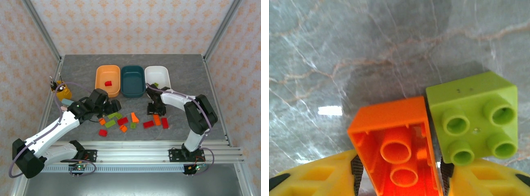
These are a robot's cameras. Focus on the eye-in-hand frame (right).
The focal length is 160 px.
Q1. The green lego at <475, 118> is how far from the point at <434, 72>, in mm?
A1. Roughly 27mm.

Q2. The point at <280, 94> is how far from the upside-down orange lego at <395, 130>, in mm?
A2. Roughly 66mm.

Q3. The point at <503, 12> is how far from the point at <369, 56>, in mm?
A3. Roughly 58mm.

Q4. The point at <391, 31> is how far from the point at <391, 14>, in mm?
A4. Roughly 6mm.

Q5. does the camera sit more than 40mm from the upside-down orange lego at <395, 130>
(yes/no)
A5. Yes.

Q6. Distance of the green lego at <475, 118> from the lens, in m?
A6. Roughly 0.062m.

